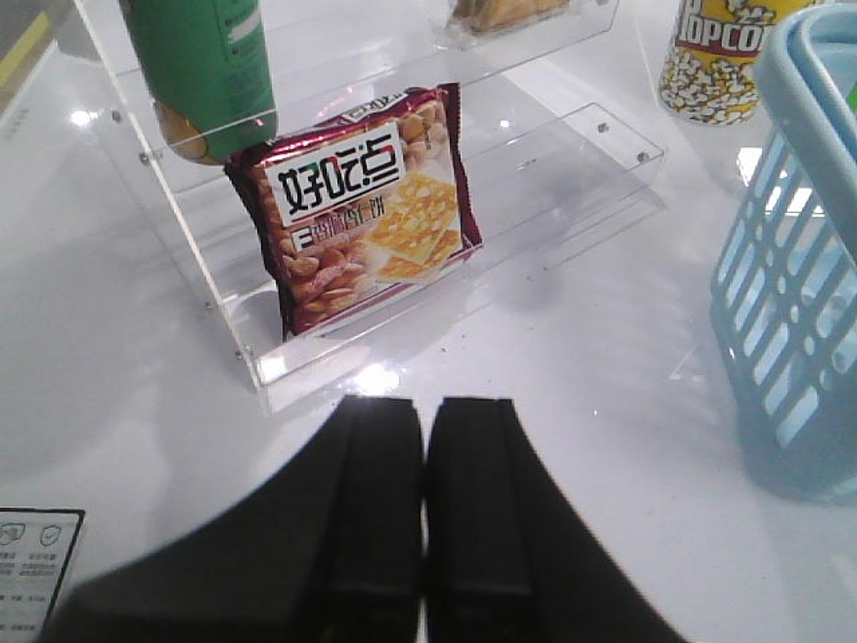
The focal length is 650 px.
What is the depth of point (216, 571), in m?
0.066
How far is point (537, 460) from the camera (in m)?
0.095
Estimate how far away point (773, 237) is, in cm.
34.9
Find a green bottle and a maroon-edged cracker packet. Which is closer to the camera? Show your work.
Green bottle: at (201, 47), depth ≈ 31.6 cm
Maroon-edged cracker packet: at (355, 200), depth ≈ 36.8 cm
Depths: 31.6 < 36.8
Closer: green bottle
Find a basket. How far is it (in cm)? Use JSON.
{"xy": [784, 284], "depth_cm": 34.5}
